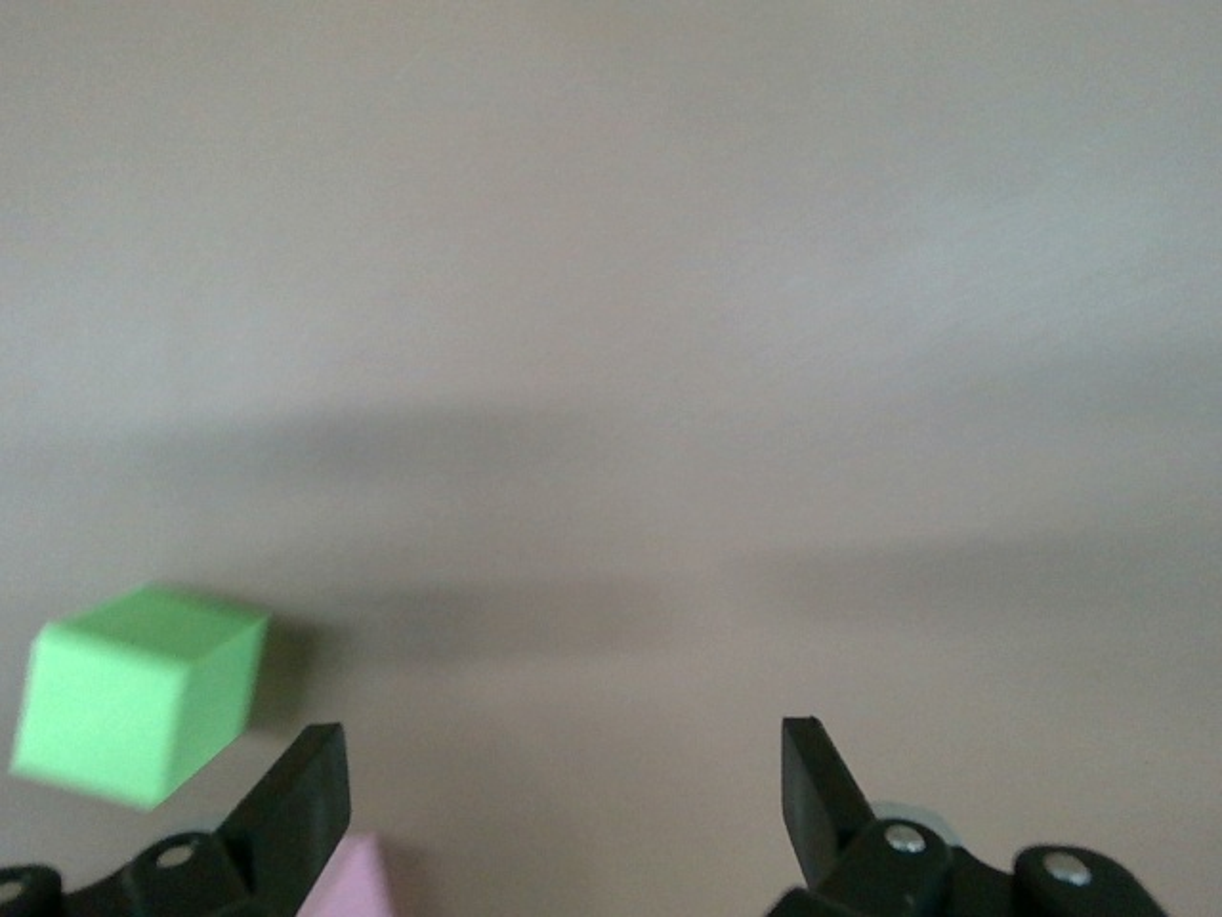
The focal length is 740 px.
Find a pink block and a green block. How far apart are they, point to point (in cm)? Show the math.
Pink block: pixel (350, 889), depth ≈ 34.7 cm
Green block: pixel (138, 682), depth ≈ 27.5 cm
Difference in the image plane ≈ 13.1 cm
Depth difference = 34.7 − 27.5 = 7.2 cm
Total distance = √(difference in the image plane² + depth difference²) = √(13.1² + 7.2²) = 14.9 cm
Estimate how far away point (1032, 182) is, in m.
0.296
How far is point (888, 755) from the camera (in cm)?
33.2
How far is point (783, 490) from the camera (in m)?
0.318
